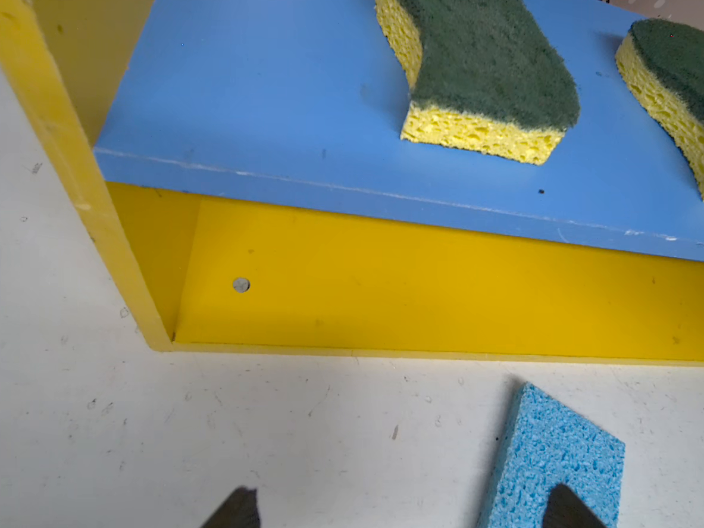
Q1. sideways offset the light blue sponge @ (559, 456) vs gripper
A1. 10.2 cm to the right, more or less.

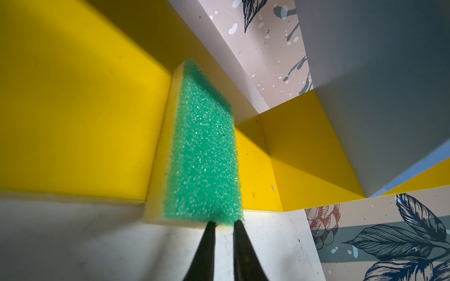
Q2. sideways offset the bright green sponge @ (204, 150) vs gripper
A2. 1.2 cm to the left, more or less.

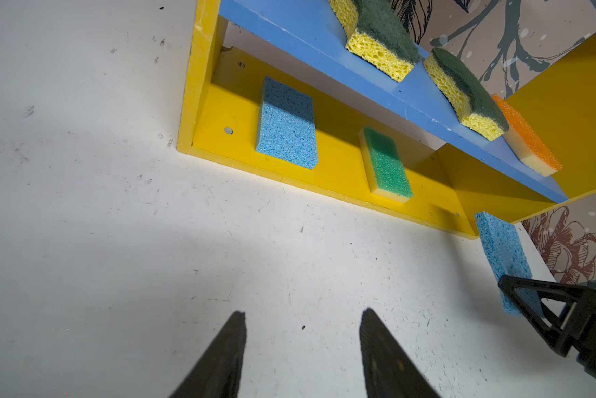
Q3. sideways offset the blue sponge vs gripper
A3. 1.7 cm to the left, more or less.

